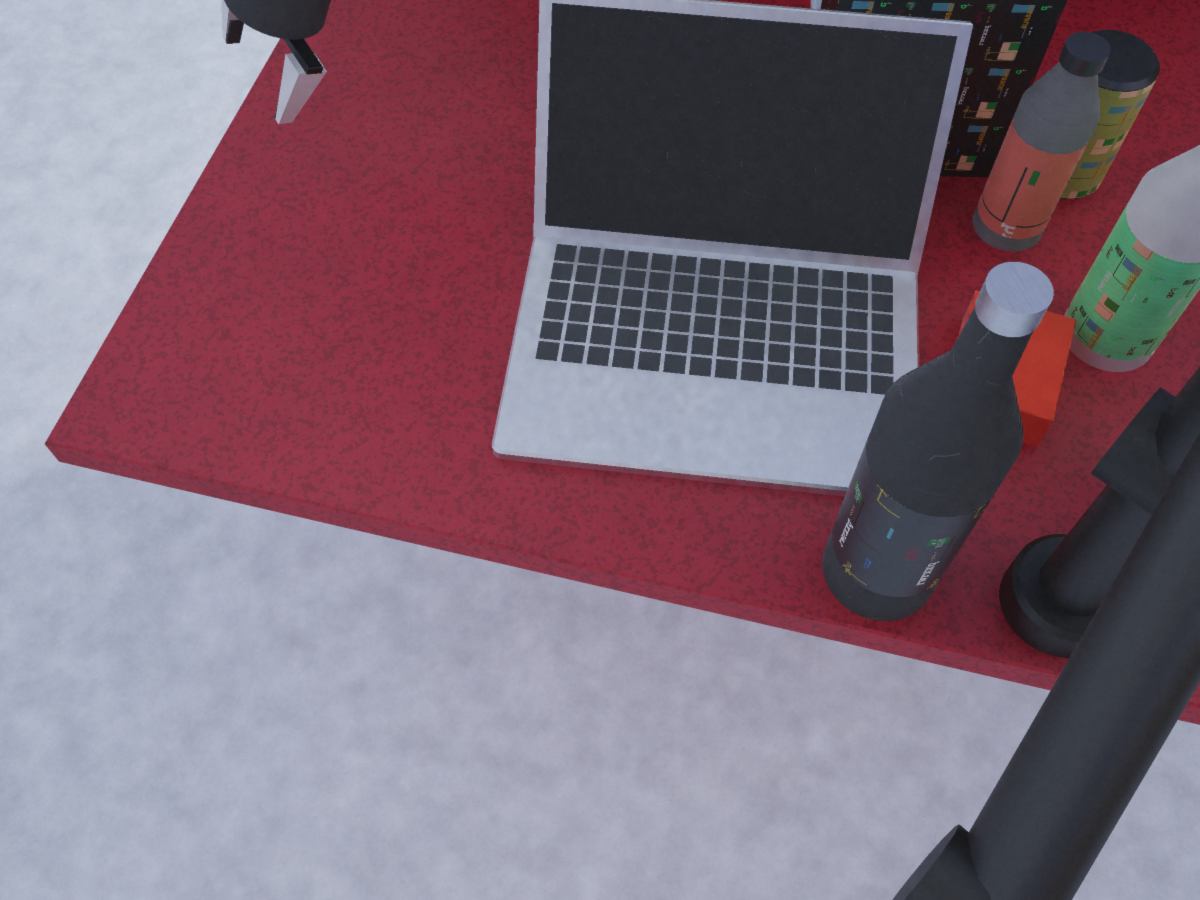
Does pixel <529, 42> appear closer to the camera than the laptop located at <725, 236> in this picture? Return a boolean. false
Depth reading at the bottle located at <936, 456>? 583 millimeters
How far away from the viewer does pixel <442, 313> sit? 879 millimeters
